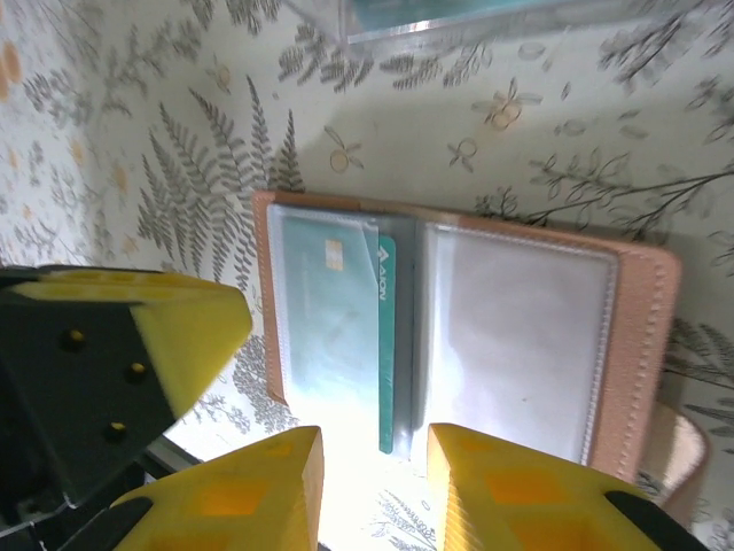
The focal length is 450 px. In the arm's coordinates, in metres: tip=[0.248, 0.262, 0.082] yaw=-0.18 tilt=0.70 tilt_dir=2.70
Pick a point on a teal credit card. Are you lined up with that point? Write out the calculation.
Teal credit card: at (385, 251)
Where the gripper would land if it went straight down: (494, 349)
Error right in the picture ≈ -0.036 m
Error up in the picture ≈ 0.028 m
Picture right, in the arm's axes = (cos(yaw), sin(yaw)) = (cos(-0.18), sin(-0.18)) = (0.984, -0.179)
Picture up, in the arm's axes = (-sin(yaw), cos(yaw)) = (0.179, 0.984)
Move = error right × picture right + error up × picture up = -0.036 × (0.984, -0.179) + 0.028 × (0.179, 0.984) = (-0.030, 0.034) m
Goal = tip + move = (0.248, 0.262) + (-0.030, 0.034) = (0.218, 0.296) m
Distance to move = √((-0.030)² + 0.034²) = 0.045 m
Lined up (within 0.02 m)? 0.045 ≥ 0.02, so no
